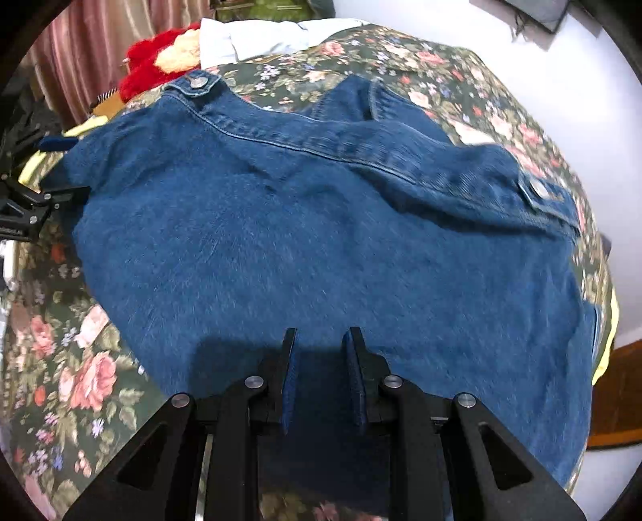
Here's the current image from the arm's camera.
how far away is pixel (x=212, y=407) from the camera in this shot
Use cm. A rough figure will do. 7 cm
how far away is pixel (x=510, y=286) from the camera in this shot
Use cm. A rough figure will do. 13 cm
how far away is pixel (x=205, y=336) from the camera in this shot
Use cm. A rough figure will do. 13 cm
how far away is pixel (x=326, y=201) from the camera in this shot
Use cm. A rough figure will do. 15 cm
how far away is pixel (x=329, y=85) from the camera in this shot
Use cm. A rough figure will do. 24 cm
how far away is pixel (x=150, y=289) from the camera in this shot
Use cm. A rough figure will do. 14 cm
